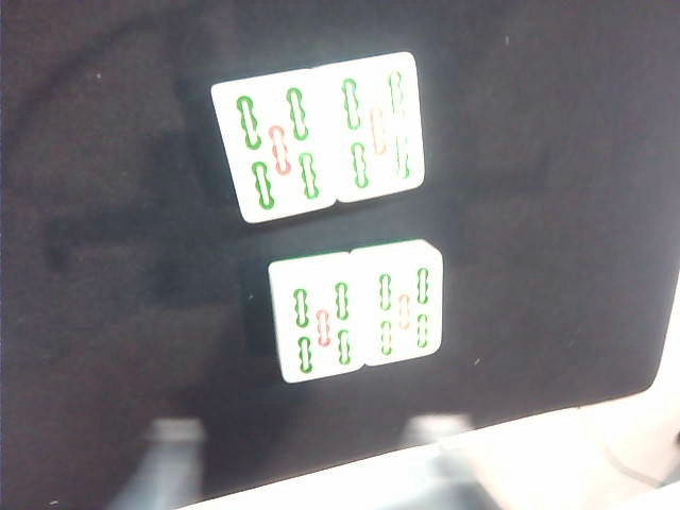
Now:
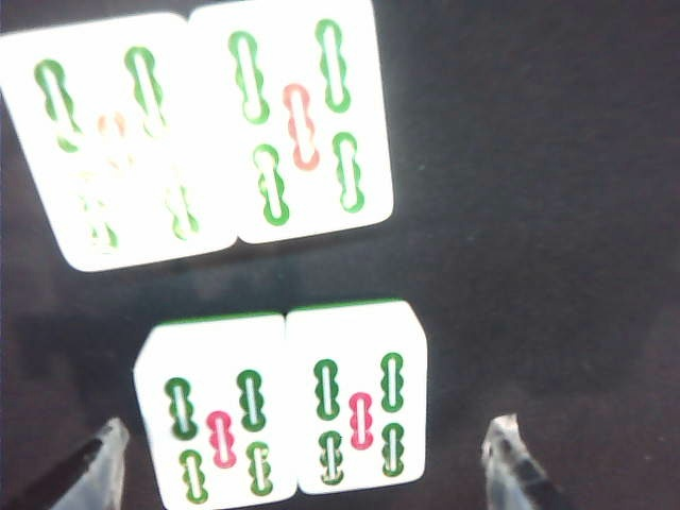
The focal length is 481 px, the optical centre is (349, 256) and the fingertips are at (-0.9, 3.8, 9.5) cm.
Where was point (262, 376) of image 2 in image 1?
[348, 286]
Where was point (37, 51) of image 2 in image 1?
[239, 91]
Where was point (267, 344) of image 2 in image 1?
[350, 266]
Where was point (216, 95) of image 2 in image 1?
[333, 114]
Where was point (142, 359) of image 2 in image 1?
[274, 277]
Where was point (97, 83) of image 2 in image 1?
[270, 109]
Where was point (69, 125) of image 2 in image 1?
[253, 133]
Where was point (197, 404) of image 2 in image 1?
[310, 305]
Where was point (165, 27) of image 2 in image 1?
[308, 77]
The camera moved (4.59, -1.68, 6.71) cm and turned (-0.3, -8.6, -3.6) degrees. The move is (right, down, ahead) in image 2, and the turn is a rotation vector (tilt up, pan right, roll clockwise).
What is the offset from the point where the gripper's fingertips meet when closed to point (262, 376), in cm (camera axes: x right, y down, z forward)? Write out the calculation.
In image 1: (348, 286)
Lens distortion: small
Without the rotation = (348, 286) rotated by (0.3, 8.6, 3.6) degrees = (419, 286)
Parallax in x = 419 − 262 = 157 px
Pixels from centre = 419 − 349 = 70 px
Depth = (focal length × move right − pixels from centre × move ahead) / parallax = (481 × 4.59 − 70 × 6.71) / 157 = (2207.79 − 469.7) / 157 = 1738.09 / 157 = 11.1 cm
Right of the camera = (x − centre x) × depth / focal length = (262 − 349) × 11.1 / 481 = -2.0 cm
Down from the camera = (y − centre y) × depth / focal length = (376 − 256) × 11.1 / 481 = 2.8 cm
From the fingertips = (right, down, depth) − fingertips = (-2.0, 2.8, 11.1) − (-0.9, 3.8, 9.5) = (-1.1, -1.0, 1.6) cm
Would the fingertips close on that exact spot? no
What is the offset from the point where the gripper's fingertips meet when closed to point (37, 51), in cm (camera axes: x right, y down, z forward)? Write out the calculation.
In image 1: (239, 91)
Lens distortion: small
Without the rotation = (239, 91) rotated by (0.3, 8.6, 3.6) degrees = (323, 87)
Parallax in x = 323 − 37 = 286 px
Pixels from centre = 323 − 349 = -26 px
Depth = (focal length × move right − pixels from centre × move ahead) / parallax = (481 × 4.59 − (-26) × 6.71) / 286 = (2207.79 − (-174.46)) / 286 = 2382.25 / 286 = 8.3 cm
Right of the camera = (x − centre x) × depth / focal length = (37 − 349) × 8.3 / 481 = -5.4 cm
Down from the camera = (y − centre y) × depth / focal length = (51 − 256) × 8.3 / 481 = -3.5 cm
From the fingertips = (right, down, depth) − fingertips = (-5.4, -3.5, 8.3) − (-0.9, 3.8, 9.5) = (-4.5, -7.3, -1.2) cm
Would the fingertips close on that exact spot? no
